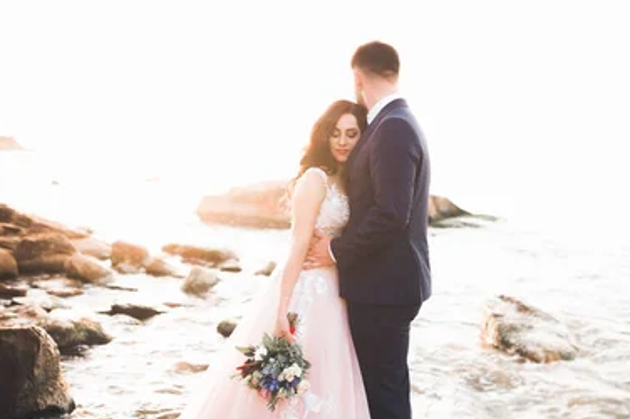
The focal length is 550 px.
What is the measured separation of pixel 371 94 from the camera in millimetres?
3692

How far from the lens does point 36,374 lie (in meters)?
5.69

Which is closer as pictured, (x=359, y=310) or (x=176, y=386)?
(x=359, y=310)

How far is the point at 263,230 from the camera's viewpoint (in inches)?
995

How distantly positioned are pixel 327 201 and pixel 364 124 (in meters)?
0.59

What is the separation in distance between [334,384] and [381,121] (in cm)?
172

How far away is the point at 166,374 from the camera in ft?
24.5

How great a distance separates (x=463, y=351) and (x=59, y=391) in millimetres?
5545

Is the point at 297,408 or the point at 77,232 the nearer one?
the point at 297,408

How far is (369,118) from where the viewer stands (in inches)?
142

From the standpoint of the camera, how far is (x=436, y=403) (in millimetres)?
6534

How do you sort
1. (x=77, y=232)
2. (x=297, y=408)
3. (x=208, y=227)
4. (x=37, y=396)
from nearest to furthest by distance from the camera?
1. (x=297, y=408)
2. (x=37, y=396)
3. (x=77, y=232)
4. (x=208, y=227)

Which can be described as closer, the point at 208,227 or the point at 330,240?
the point at 330,240

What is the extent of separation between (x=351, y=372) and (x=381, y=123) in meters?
1.64

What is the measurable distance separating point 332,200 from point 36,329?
3.79 metres

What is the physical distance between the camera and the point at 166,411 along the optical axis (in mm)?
6247

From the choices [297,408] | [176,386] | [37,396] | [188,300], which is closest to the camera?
[297,408]

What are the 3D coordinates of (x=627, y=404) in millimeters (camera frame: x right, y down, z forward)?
(3757, 2346, 6171)

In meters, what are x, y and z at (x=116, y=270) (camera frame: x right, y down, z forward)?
(-5.13, 1.62, 14.99)

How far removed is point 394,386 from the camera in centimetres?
368

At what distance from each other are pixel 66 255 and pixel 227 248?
458cm

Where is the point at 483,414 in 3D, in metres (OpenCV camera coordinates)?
(1.96, 2.39, 6.14)

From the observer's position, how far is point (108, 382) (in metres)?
7.11
